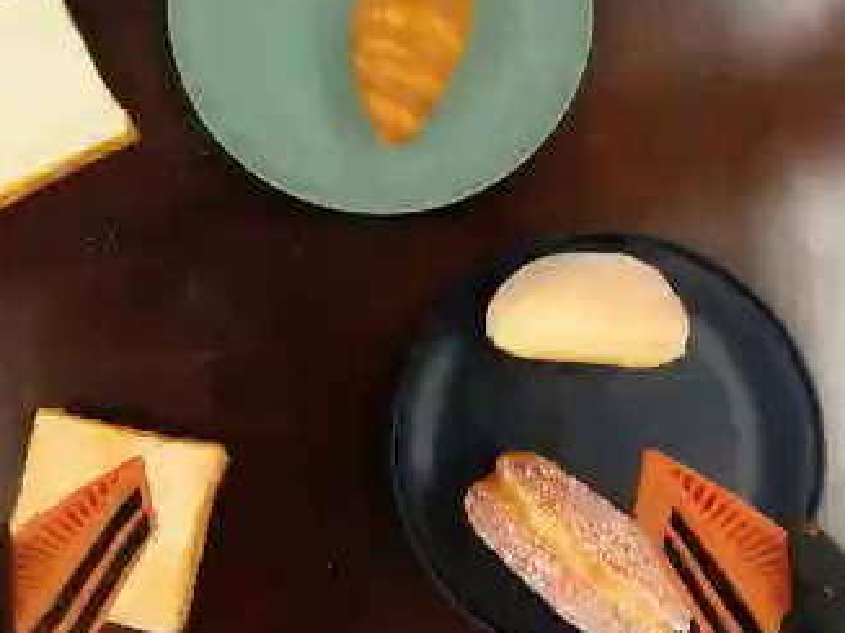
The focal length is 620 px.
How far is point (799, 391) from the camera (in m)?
0.37
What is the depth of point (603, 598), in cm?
32.0
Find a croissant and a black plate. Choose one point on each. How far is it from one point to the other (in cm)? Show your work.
Croissant: pixel (412, 16), depth ≈ 34.2 cm
Black plate: pixel (727, 409), depth ≈ 38.2 cm
Offset in the image plane ≈ 29.7 cm
Depth offset = 38.2 - 34.2 = 4.0 cm
Total distance = sqrt(offset in the image plane^2 + depth offset^2) = sqrt(29.7^2 + 4.0^2) = 30.0 cm
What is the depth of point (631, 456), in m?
0.38
